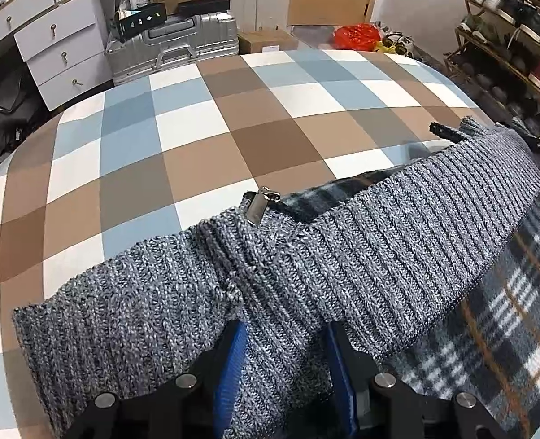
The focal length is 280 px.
**Question:** Depth reading at point (166, 350)?
A) 16.4 cm B) 3.5 cm C) 9.8 cm D) 5.8 cm
**Answer:** C

**Question:** Depth reading at point (135, 98)?
A) 44.9 cm B) 16.5 cm C) 27.2 cm
**Answer:** C

**Question:** Depth reading at point (169, 413)?
A) 11.6 cm B) 5.4 cm
**Answer:** B

**Question:** Depth reading at point (215, 98)?
A) 26.5 cm B) 54.2 cm
**Answer:** A

**Question:** Depth reading at point (300, 104)?
A) 51.7 cm B) 26.1 cm
**Answer:** B

**Question:** Depth reading at point (175, 120)?
A) 7.9 cm B) 13.9 cm C) 4.4 cm D) 24.5 cm
**Answer:** D

**Question:** For the log: distance between point (169, 413) and point (96, 410)?
**Answer:** 2.4 cm.

**Question:** Tell me if point (96, 410) is beyond 10 cm from the camera.
A) Yes B) No
**Answer:** B

